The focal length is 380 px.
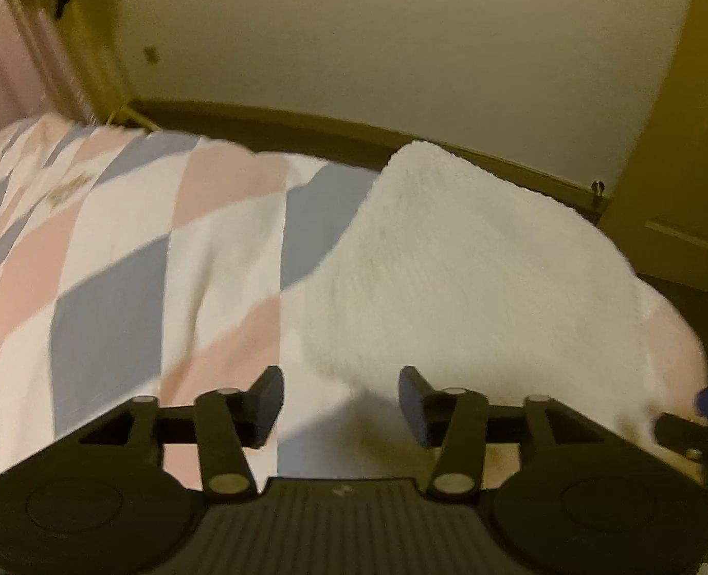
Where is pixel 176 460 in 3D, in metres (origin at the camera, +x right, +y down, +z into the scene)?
(-0.144, 0.142, 0.267)

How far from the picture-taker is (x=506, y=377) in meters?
0.229

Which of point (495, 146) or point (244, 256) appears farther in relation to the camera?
point (495, 146)

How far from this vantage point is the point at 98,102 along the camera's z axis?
136.0 centimetres

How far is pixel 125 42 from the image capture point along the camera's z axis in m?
1.307

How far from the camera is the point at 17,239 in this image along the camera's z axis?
0.341 meters

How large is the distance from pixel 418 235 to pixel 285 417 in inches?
6.86

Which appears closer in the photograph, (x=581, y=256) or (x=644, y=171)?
(x=581, y=256)

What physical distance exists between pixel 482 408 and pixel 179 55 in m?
1.788

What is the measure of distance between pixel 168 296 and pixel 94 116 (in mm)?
1672

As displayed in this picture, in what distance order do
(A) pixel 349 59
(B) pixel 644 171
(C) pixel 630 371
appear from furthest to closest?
(A) pixel 349 59
(B) pixel 644 171
(C) pixel 630 371

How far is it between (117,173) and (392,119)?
42.76 inches

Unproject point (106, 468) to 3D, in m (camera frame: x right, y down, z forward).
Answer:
(-0.047, 0.035, 0.056)

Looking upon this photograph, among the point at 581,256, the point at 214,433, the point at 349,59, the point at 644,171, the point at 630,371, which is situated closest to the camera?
the point at 214,433

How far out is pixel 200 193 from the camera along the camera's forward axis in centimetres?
38.4

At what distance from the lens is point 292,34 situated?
1097 millimetres

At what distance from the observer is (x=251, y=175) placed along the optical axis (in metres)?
0.413

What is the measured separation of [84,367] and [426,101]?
1217 mm

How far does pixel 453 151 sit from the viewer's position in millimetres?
1266

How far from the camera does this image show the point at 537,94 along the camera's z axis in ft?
3.150

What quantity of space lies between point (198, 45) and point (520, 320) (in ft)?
5.284

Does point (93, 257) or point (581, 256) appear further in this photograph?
point (93, 257)

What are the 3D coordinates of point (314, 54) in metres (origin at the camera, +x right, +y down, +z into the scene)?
(-0.132, -0.807, 1.149)
